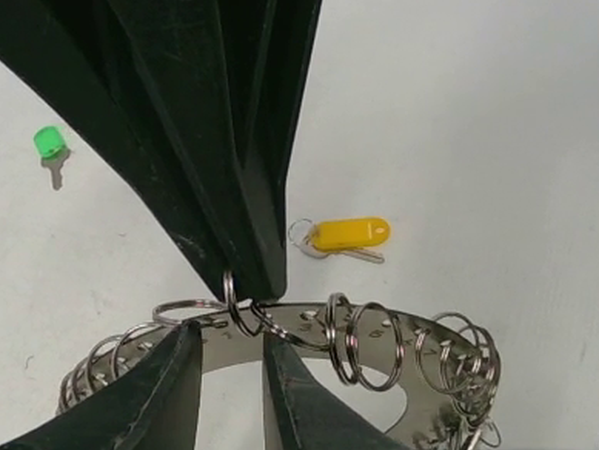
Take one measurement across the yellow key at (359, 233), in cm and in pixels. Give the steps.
Real span ≈ 4.9 cm
Endpoints: (309, 238), (389, 231)
Apparent span = √((389 − 309)² + (238 − 231)²) = 80 px
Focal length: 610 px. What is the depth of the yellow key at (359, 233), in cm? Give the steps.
Depth = focal length × real span ÷ apparent span = 610 × 4.9 ÷ 80 = 37.4 cm
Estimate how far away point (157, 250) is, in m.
0.412
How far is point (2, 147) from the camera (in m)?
0.541
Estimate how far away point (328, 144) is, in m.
0.432
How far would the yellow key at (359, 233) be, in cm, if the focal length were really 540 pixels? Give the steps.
Depth = focal length × real span ÷ apparent span = 540 × 4.9 ÷ 80 = 33.1 cm
